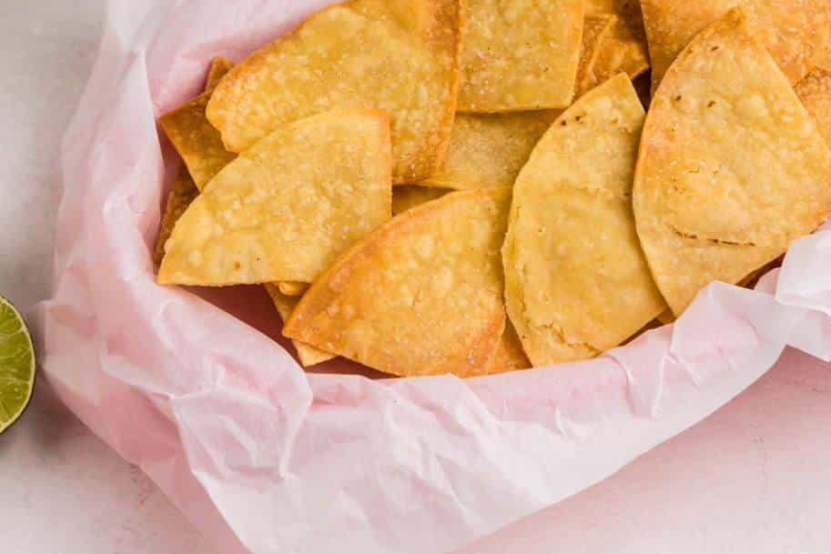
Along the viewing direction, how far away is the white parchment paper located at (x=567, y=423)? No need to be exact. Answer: 83 centimeters.
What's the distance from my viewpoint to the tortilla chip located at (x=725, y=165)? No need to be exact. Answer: 87 centimeters.
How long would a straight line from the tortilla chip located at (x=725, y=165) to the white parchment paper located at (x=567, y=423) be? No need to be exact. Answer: 9 centimeters.
